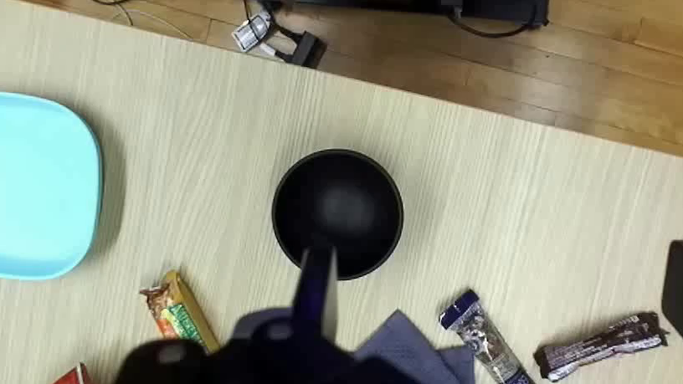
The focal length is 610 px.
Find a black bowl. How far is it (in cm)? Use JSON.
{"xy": [338, 192], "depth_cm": 60.6}
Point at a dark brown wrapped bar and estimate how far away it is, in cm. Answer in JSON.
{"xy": [603, 345], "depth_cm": 59.7}
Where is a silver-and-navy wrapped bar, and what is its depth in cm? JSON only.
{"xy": [494, 345], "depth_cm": 61.0}
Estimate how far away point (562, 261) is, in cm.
61.6
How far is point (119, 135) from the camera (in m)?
0.631
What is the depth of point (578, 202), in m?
0.609
